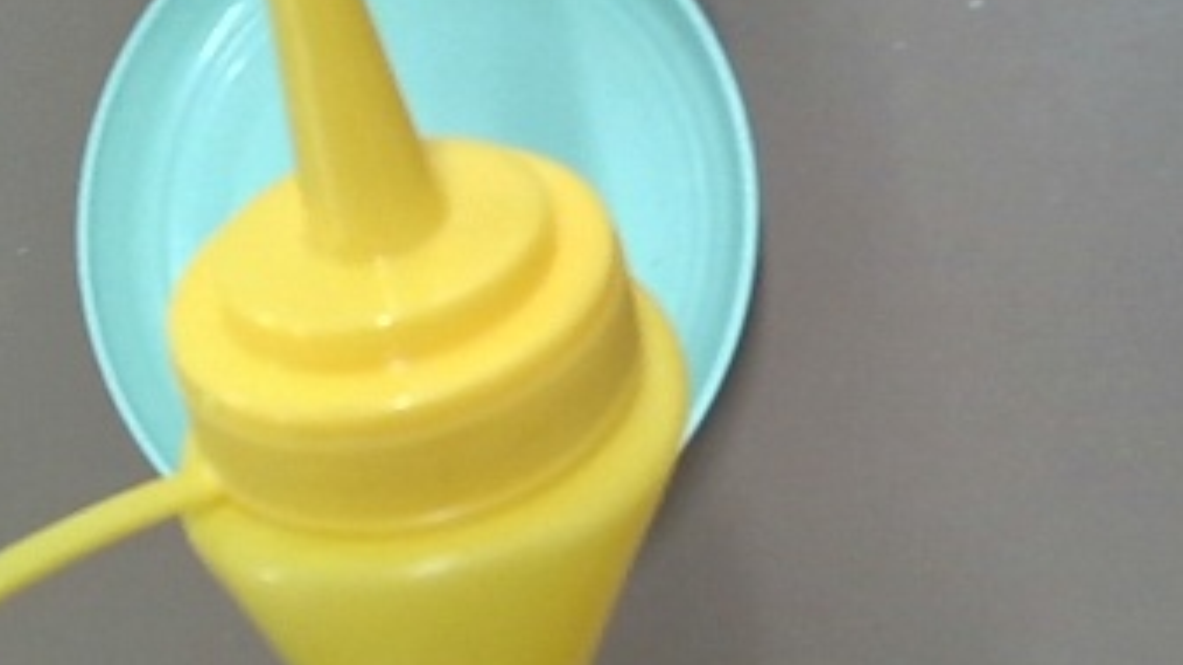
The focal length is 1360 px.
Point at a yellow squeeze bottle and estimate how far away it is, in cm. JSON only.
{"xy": [432, 376], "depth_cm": 9.8}
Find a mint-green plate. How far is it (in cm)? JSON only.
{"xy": [540, 33], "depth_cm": 37.5}
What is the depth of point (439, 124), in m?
0.385
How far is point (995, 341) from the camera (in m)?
0.347
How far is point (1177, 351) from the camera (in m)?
0.335
